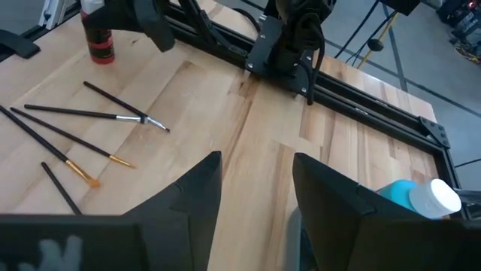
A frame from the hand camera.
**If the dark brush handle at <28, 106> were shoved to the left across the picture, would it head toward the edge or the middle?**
The edge

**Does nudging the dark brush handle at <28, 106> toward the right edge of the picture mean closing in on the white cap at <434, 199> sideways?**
Yes

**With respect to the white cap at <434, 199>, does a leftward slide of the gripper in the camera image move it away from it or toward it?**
Away from it

